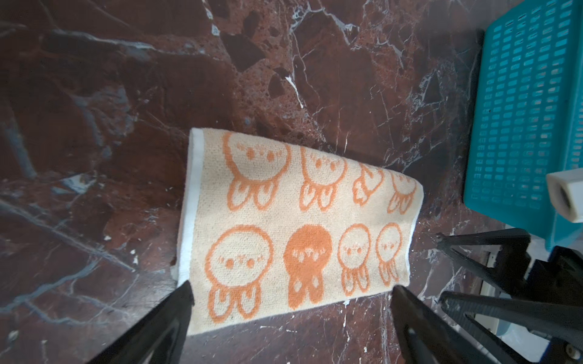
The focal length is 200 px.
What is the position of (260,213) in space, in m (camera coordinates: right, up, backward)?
(-0.022, -0.022, -0.150)

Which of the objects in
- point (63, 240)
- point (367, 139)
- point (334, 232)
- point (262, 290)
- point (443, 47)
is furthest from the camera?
point (443, 47)

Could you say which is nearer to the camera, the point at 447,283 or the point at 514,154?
the point at 514,154

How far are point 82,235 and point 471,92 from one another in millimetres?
497

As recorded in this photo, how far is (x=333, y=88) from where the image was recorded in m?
0.195

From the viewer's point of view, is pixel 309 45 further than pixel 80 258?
Yes

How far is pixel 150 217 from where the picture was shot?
5.20 inches

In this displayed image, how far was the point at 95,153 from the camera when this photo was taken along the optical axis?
116 millimetres

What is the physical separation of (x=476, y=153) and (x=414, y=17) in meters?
0.227

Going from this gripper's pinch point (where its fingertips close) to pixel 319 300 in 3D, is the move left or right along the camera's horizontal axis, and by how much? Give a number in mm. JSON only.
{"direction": "right", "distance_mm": 27}

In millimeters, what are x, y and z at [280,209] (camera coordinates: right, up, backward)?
(-8, -20, -159)

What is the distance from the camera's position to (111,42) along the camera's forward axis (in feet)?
0.377

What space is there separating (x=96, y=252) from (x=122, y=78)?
97 mm

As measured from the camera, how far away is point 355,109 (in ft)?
0.692

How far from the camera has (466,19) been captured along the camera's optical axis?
0.999 ft

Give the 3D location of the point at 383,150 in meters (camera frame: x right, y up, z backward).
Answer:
(0.109, 0.034, -0.240)

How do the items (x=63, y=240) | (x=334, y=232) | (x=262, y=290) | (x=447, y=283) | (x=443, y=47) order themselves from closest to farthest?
(x=63, y=240) → (x=262, y=290) → (x=334, y=232) → (x=443, y=47) → (x=447, y=283)

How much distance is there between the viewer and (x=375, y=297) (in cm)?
25.8

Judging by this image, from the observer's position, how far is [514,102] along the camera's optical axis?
0.290 metres

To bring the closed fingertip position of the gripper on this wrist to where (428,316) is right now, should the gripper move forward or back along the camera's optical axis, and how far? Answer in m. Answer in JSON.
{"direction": "back", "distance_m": 0.022}

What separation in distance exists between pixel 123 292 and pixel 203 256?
0.051 meters

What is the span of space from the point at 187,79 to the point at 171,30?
1.07 inches

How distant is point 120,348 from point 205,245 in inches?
2.99

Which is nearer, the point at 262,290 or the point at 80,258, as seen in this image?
the point at 80,258

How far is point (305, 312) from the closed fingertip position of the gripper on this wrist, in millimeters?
132

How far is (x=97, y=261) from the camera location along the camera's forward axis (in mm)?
121

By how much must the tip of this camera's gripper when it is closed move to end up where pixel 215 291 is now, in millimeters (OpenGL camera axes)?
(-52, -21, -50)
